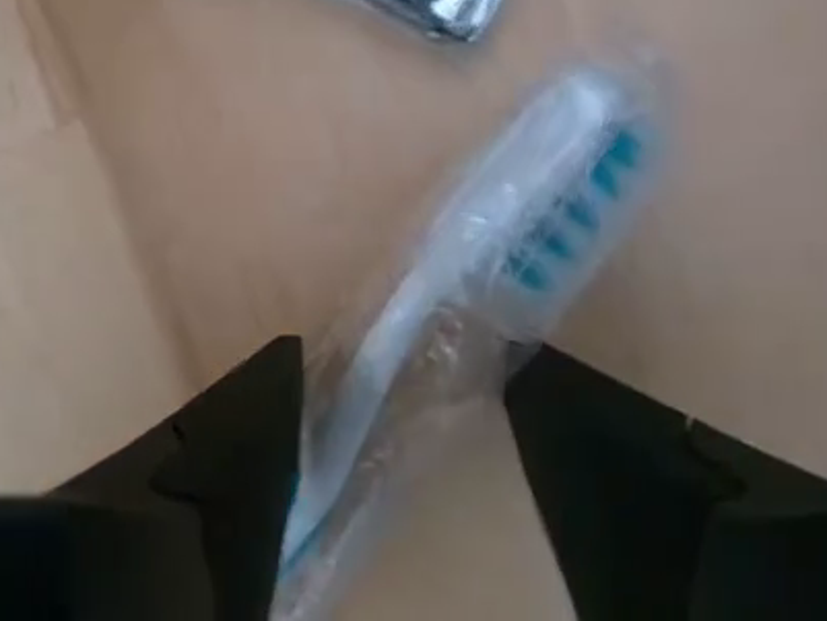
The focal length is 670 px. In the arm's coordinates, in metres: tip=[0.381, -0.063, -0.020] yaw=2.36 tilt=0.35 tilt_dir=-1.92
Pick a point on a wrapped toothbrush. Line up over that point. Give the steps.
Wrapped toothbrush: at (512, 300)
Going straight down, the gripper lands at: (411, 373)
Gap right in the image ≈ 0.015 m
Gap up in the image ≈ 0.013 m
Image right, in the arm's axes = (cos(yaw), sin(yaw)) = (cos(2.36), sin(2.36)) = (-0.710, 0.704)
Image up, in the arm's axes = (-sin(yaw), cos(yaw)) = (-0.704, -0.710)
Move = gap right * image right + gap up * image up = 0.015 * (-0.710, 0.704) + 0.013 * (-0.704, -0.710) = (-0.020, 0.001) m
New position = tip + move = (0.381, -0.063) + (-0.020, 0.001) = (0.361, -0.062) m
Length of the move = sqrt((-0.020)^2 + 0.001^2) = 0.02002 m
Lined up already (within 0.02 m)? 0.02002 >= 0.02, so no
